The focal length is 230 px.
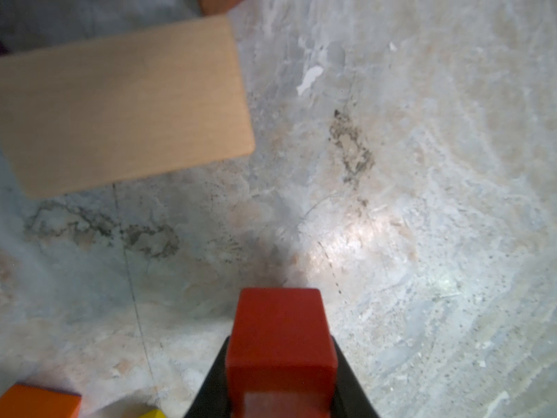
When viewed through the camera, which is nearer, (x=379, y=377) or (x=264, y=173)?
(x=264, y=173)

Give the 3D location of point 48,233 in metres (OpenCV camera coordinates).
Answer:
(-0.088, 0.009, 0.089)

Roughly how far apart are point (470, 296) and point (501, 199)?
4.7 centimetres

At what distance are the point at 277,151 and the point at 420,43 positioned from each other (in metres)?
0.06

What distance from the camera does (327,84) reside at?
86 millimetres

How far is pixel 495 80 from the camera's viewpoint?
0.09 meters

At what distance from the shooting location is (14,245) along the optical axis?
88 millimetres

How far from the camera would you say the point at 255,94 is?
0.276 feet

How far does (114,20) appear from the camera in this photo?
74mm

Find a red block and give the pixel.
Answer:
[280,343]

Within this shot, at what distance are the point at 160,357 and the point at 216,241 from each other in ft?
0.20

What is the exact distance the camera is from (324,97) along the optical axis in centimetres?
8.7

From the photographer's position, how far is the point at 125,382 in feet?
0.36

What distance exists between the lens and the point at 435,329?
0.12m

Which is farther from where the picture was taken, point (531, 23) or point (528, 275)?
point (528, 275)

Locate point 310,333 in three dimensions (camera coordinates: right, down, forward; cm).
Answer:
(1.0, 3.6, 7.2)

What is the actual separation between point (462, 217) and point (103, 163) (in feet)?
0.45

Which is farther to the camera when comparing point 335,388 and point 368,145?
point 368,145
